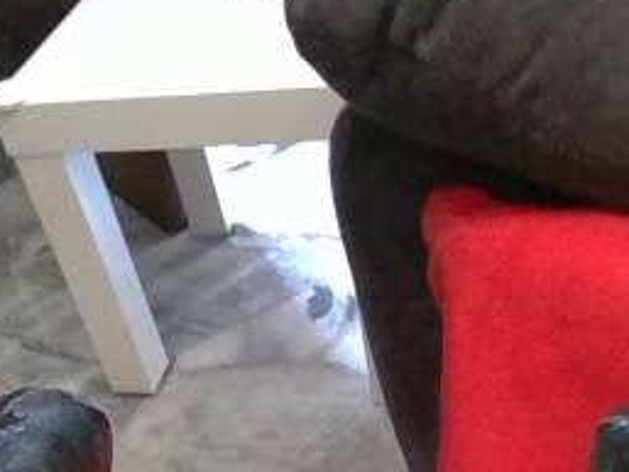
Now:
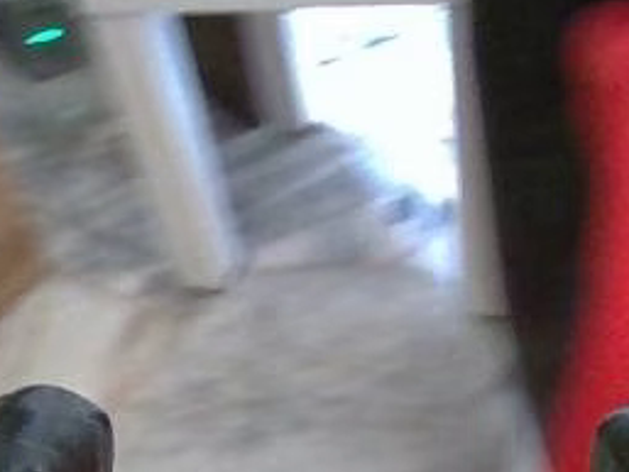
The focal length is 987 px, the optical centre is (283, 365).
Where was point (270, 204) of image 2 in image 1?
[193, 308]
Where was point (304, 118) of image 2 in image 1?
[221, 223]
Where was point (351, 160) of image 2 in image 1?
[267, 260]
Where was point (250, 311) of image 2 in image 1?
[180, 412]
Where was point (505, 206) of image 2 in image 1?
[384, 339]
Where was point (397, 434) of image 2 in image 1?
out of view
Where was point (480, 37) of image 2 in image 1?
[348, 209]
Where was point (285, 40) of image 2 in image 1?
[198, 154]
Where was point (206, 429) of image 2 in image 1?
out of view
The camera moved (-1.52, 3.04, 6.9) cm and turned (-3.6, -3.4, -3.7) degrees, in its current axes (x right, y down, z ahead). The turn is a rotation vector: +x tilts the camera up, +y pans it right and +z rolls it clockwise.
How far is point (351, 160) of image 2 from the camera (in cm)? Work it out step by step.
In image 1: (267, 260)
Lens distortion: small
Without the rotation = (267, 260) rotated by (3.6, 3.4, 3.7) degrees = (335, 198)
Shift in y = 198 - 160 = 38 px
Pixels from centre = 198 - 365 = -167 px
Depth = (focal length · move down - pixels from centre · move ahead) / shift = (987 · 3.04 - (-167) · 6.9) / 38 = (3000.48 - (-1152.3)) / 38 = 4152.78 / 38 = 109.3 cm
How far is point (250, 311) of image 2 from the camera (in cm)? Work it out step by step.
In image 1: (180, 412)
Lens distortion: small
Without the rotation = (180, 412) rotated by (3.6, 3.4, 3.7) degrees = (238, 345)
Shift in y = 345 - 311 = 34 px
Pixels from centre = 345 - 365 = -20 px
Depth = (focal length · move down - pixels from centre · move ahead) / shift = (987 · 3.04 - (-20) · 6.9) / 34 = (3000.48 - (-138)) / 34 = 3138.48 / 34 = 92.3 cm
